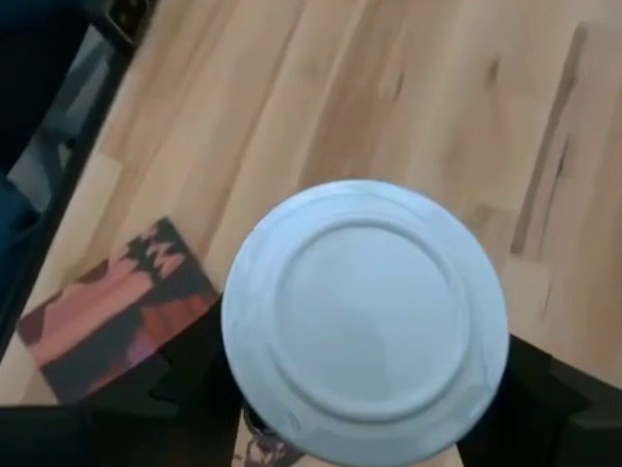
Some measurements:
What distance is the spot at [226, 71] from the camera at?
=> That's 15.8 in.
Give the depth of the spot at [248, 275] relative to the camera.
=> Somewhere near 2.7 in.
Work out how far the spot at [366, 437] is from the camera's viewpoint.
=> Roughly 2.5 in.
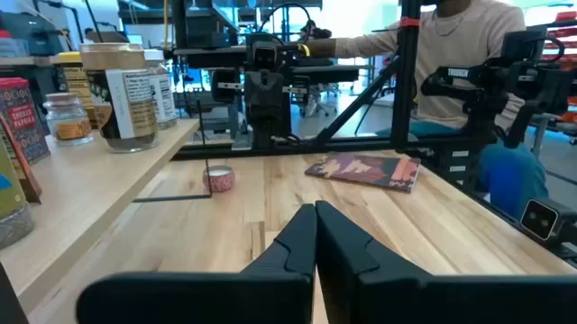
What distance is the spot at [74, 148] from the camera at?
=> That's 13.1 in.
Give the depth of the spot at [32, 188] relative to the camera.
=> Somewhere near 8.2 in.
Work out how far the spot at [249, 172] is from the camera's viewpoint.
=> Roughly 26.4 in.
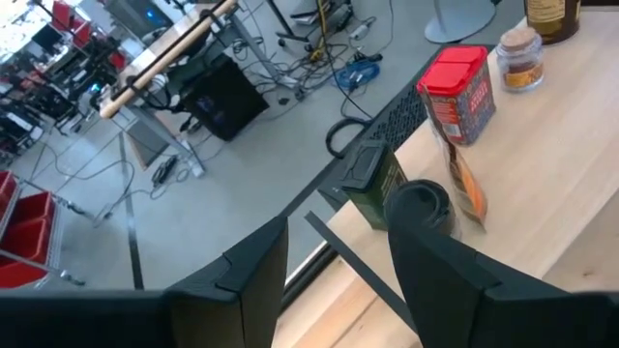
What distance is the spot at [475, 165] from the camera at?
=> That's 12.7 in.
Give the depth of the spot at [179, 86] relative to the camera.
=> Somewhere near 90.7 in.
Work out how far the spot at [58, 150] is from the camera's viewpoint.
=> Roughly 178.0 in.
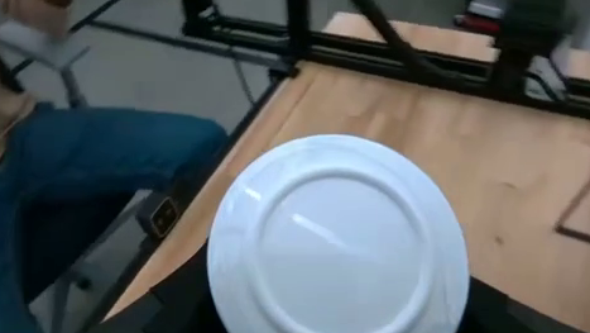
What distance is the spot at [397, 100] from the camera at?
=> That's 28.0 in.
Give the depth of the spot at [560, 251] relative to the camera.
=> Somewhere near 19.7 in.
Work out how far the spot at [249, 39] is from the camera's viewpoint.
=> Roughly 33.2 in.
